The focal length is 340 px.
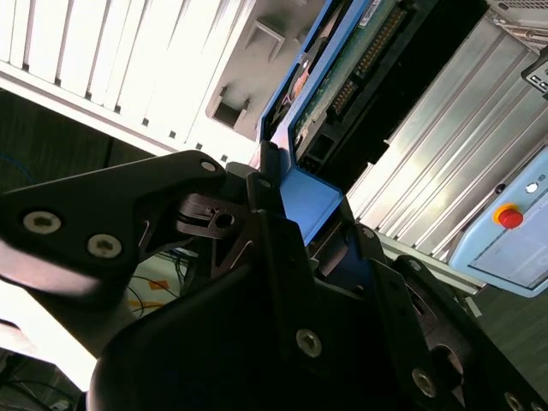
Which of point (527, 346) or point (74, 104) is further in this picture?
point (527, 346)

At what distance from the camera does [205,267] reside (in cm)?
127.1

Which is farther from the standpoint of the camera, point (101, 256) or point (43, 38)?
point (43, 38)

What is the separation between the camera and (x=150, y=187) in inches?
3.54

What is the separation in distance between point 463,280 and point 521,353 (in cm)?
200.2

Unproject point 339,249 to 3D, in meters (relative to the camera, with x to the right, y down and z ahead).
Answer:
(0.026, 0.018, 0.134)

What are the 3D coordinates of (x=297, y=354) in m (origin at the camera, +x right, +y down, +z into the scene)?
(0.005, 0.030, 0.066)

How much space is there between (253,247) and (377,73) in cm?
8.1

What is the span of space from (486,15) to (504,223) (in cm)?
27.9

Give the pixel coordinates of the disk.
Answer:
(338,86)

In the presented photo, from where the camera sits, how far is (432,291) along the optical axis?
113 mm

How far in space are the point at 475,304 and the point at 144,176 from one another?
215.0cm

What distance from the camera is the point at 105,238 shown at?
0.07 metres

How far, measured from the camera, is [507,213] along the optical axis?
1.588ft

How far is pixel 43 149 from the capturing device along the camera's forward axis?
53.89 inches

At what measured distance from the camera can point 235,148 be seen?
0.49 metres

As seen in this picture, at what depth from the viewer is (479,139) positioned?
485 mm

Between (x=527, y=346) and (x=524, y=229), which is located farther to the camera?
(x=527, y=346)
